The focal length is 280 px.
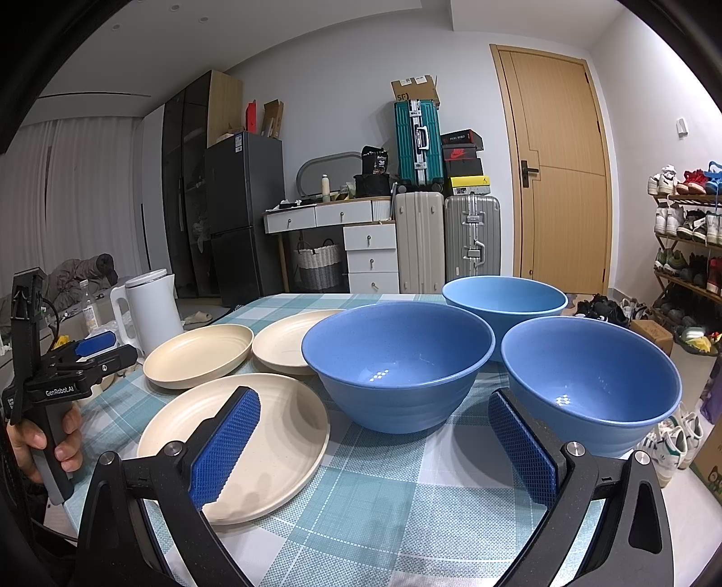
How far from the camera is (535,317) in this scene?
23.5 cm

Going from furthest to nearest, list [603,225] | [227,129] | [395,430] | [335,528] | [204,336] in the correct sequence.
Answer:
[227,129] → [603,225] → [204,336] → [395,430] → [335,528]

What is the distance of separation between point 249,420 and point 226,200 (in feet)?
7.16

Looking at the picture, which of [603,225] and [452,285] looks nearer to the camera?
[452,285]

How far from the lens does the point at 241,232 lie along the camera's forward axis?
5.971ft

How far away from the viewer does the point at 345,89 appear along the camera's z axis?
5.606ft

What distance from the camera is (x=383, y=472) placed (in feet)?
0.62

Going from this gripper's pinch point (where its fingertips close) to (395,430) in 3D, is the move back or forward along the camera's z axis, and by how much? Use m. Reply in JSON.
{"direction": "forward", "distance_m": 0.064}

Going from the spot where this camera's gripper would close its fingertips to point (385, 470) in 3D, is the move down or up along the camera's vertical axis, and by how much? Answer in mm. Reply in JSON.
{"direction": "down", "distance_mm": 88}

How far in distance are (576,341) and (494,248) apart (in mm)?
1419

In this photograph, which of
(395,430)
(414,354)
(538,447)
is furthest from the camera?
(414,354)

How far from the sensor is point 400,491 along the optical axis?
169 mm

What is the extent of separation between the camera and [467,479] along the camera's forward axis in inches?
6.71

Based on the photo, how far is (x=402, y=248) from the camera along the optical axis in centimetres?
165.4

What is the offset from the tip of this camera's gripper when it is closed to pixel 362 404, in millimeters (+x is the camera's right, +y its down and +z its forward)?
(-9, 25, 44)

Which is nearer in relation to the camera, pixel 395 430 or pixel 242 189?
pixel 395 430

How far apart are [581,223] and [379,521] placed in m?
2.37

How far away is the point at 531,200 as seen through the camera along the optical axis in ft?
5.64

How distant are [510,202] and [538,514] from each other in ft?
6.92

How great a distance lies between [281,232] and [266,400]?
1.83 meters

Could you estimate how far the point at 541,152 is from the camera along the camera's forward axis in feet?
5.09

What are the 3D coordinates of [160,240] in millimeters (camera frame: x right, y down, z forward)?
(-2097, -689, 2030)

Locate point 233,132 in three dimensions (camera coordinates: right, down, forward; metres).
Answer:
(-1.203, -1.510, 1.752)

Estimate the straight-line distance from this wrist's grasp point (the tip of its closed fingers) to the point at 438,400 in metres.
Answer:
0.07

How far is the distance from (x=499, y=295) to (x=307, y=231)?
2049 millimetres

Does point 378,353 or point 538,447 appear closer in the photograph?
point 538,447

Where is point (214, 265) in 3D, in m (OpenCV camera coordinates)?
(-1.393, -0.390, 2.073)
